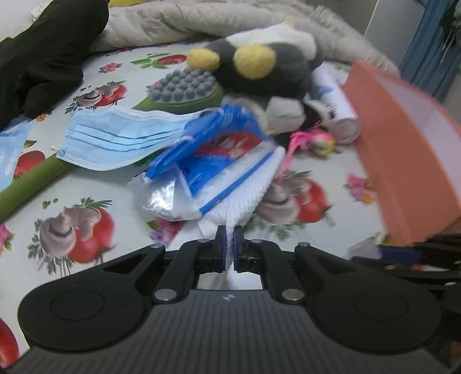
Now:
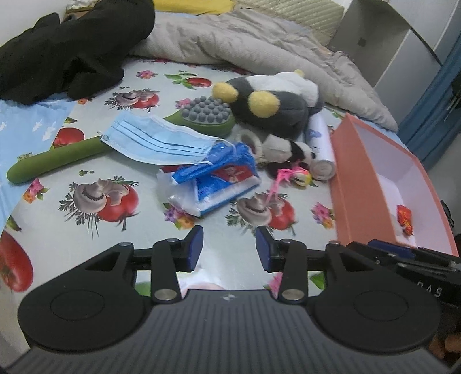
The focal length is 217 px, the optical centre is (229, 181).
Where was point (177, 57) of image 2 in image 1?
[143, 41]
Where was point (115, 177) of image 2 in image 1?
[82, 200]
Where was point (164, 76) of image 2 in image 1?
[130, 63]
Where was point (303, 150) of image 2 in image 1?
[318, 110]
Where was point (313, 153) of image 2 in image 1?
[330, 112]
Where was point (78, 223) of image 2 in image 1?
[50, 272]
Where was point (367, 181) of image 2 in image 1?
[407, 136]
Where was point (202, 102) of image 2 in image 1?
[176, 77]
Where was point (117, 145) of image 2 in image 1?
[76, 158]
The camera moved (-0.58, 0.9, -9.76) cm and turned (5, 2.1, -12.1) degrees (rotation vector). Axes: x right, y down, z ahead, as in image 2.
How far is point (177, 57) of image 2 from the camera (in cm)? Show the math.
In image 1: (143, 41)
Lens distortion: too large to triangulate
Depth ~ 57.0 cm
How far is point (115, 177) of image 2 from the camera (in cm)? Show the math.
In image 1: (82, 200)
Lens distortion: too large to triangulate
Depth ~ 29.6 cm
